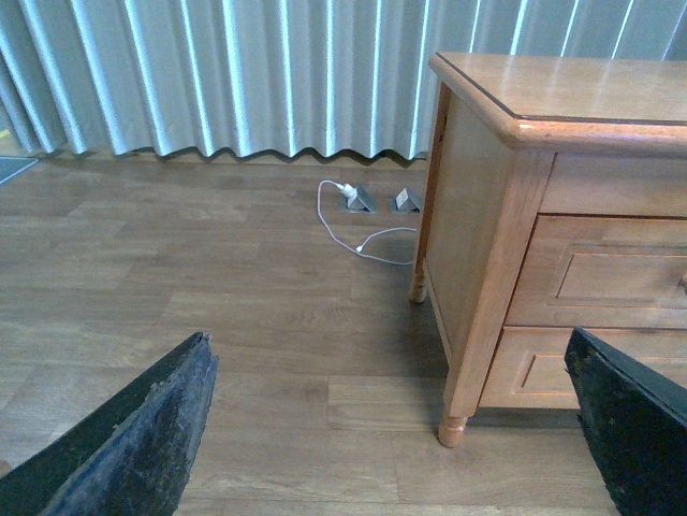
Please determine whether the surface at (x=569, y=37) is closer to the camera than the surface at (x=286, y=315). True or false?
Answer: false
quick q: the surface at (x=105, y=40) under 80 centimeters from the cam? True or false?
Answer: false
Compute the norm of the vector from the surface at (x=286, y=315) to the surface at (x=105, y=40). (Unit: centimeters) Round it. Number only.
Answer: 117
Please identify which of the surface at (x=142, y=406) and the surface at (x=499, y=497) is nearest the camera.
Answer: surface at (x=142, y=406)
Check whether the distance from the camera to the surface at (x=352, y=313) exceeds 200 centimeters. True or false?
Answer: false
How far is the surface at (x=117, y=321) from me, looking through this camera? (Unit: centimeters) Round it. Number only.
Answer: 90
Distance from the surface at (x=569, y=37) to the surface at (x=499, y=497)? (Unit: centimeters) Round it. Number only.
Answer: 145
